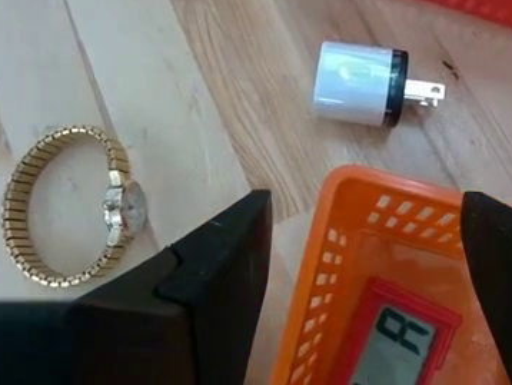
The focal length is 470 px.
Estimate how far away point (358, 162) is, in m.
0.197
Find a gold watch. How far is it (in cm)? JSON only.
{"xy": [66, 203], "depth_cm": 19.3}
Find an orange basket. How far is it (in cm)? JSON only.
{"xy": [439, 286], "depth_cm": 18.3}
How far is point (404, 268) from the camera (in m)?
0.184
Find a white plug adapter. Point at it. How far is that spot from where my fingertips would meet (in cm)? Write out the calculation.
Where the fingertips would meet: pixel (367, 209), depth ≈ 10.9 cm
White plug adapter: pixel (363, 86), depth ≈ 17.5 cm
Forward = object depth − fingertip depth = 17.5 − 10.9 = 6.6 cm
Right of the fingertips ≈ 0.5 cm
Down from the fingertips ≈ -3.5 cm
Distance = √(forward² + right² + down²) = √(6.6² + 0.5² + (-3.5)²) = 7.5 cm
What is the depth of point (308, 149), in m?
0.199
